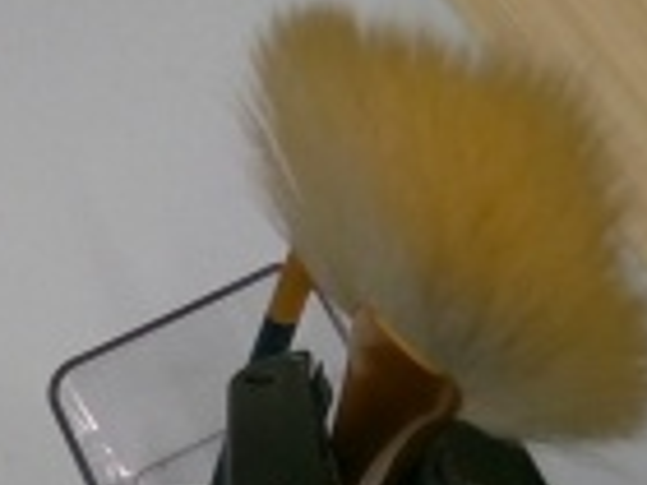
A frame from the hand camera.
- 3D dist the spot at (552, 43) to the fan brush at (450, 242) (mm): 336
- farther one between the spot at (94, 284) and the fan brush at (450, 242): spot at (94, 284)
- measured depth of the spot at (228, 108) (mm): 351
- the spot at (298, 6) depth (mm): 363
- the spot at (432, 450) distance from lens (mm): 87
